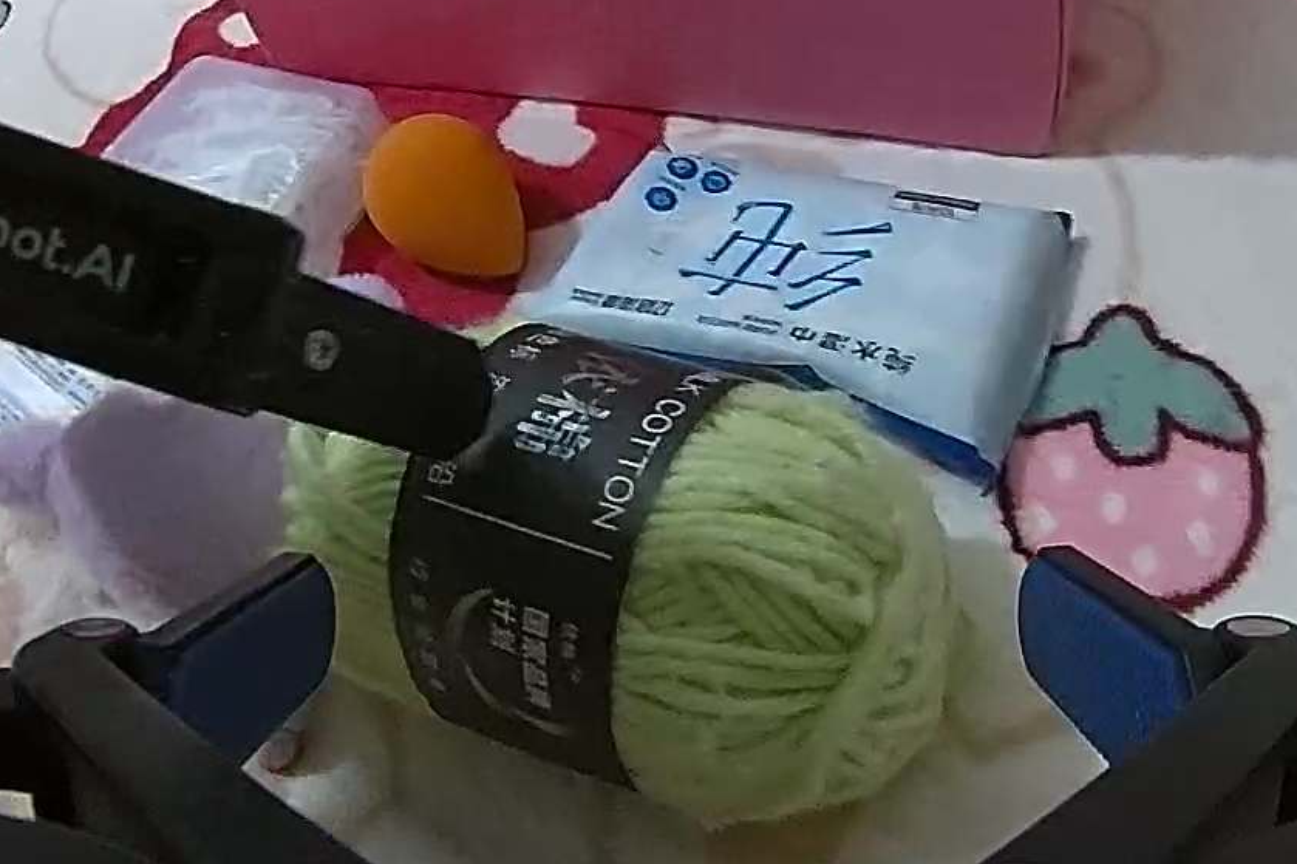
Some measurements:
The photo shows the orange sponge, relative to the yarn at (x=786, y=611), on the left.
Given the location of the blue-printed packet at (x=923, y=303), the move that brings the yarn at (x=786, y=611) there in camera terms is 39mm right, 46mm up and 89mm forward.
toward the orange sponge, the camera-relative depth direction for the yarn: farther
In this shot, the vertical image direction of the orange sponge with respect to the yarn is up.
